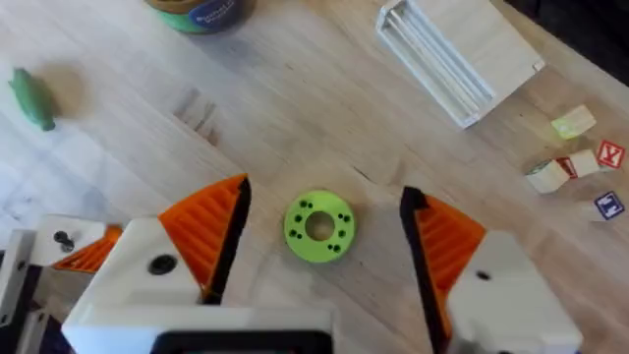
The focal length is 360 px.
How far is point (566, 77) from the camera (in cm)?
48.9
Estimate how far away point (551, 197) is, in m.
0.468
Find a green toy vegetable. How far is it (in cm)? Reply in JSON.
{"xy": [31, 98], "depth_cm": 45.2}
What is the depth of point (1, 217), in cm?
46.5
